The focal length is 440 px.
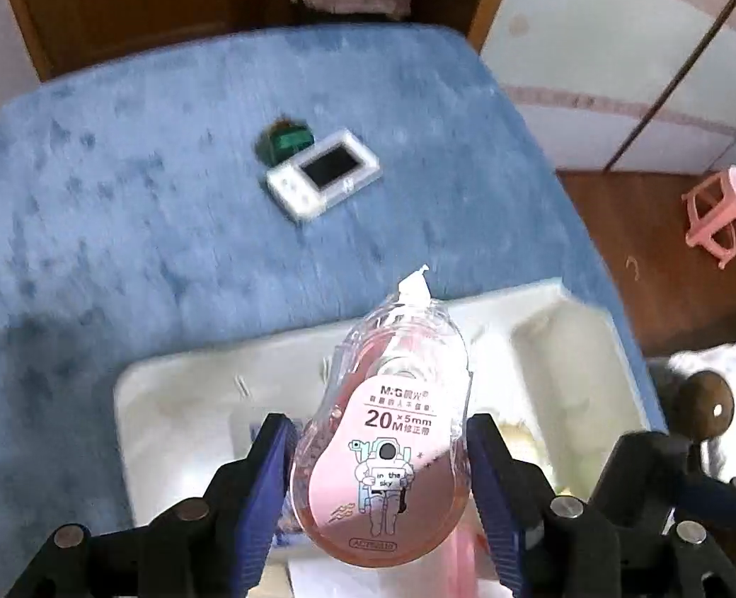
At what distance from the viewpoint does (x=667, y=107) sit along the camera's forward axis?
3.519 ft

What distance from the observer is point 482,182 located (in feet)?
1.30

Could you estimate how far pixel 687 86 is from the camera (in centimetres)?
97.3

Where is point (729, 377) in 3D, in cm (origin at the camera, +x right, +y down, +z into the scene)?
(61.0, 12.7, 53.9)

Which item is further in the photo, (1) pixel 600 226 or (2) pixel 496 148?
(1) pixel 600 226

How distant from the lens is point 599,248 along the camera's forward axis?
1.23 meters

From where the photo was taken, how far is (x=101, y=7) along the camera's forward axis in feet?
3.05

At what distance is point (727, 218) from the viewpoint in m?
1.16

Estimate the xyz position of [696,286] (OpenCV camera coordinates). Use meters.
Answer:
(1.199, -0.058, 1.260)

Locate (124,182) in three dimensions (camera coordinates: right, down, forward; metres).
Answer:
(-0.224, -0.109, 0.346)

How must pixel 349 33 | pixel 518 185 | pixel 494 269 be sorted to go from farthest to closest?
pixel 349 33
pixel 518 185
pixel 494 269

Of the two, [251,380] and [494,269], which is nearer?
[251,380]

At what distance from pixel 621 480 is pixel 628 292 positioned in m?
1.28

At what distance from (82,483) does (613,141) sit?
156.6 centimetres

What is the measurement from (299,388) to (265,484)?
0.683 ft

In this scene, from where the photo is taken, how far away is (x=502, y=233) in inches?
14.77

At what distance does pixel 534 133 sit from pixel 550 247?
0.92m

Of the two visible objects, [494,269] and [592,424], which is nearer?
[592,424]

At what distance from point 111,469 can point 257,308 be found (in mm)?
163

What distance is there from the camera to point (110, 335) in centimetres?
29.0

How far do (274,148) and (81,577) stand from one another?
1.124ft

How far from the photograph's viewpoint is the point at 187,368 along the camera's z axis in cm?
22.2

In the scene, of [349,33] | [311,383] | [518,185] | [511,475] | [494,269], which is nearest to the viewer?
[511,475]
